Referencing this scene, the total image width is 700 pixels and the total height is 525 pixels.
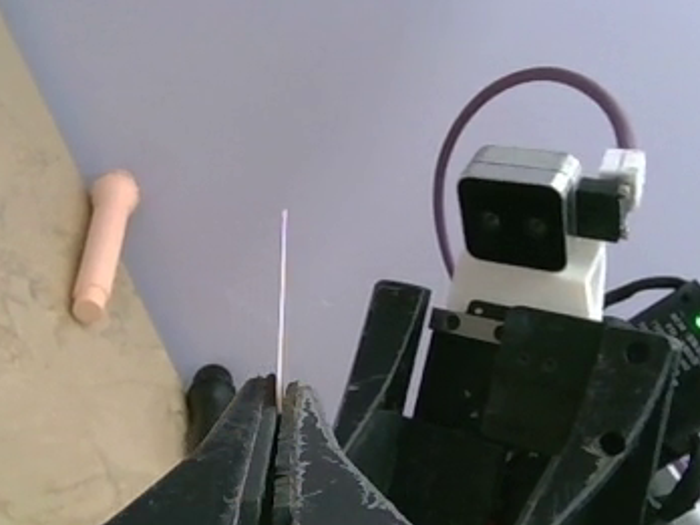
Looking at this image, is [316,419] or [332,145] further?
[332,145]

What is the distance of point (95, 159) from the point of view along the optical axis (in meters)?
0.83

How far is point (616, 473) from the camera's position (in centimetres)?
25.6

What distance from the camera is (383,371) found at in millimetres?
285

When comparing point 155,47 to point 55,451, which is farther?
point 155,47

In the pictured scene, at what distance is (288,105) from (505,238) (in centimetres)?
54.5

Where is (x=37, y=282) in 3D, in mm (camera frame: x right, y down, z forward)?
(-251, 16, 619)

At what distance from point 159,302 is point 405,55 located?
0.36 metres

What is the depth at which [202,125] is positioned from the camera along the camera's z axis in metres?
0.82

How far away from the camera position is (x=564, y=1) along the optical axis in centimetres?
76.8

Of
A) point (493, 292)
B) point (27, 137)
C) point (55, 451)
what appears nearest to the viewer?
point (493, 292)

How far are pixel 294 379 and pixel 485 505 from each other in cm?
54.7

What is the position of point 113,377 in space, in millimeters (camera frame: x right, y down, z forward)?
(-203, 98, 663)

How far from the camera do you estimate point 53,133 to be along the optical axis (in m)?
0.81

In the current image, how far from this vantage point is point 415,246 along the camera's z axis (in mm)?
796

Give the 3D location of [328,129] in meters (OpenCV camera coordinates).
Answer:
(-0.022, -0.136, 0.805)

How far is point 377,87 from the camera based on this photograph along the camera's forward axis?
798mm

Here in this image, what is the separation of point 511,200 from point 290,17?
0.58m

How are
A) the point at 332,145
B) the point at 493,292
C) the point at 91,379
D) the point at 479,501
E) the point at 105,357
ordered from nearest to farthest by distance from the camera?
the point at 479,501, the point at 493,292, the point at 91,379, the point at 105,357, the point at 332,145

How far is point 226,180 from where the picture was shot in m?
0.82

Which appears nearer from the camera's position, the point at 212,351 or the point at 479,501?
the point at 479,501

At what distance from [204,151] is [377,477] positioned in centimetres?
59.6

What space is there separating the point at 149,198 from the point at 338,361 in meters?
0.26
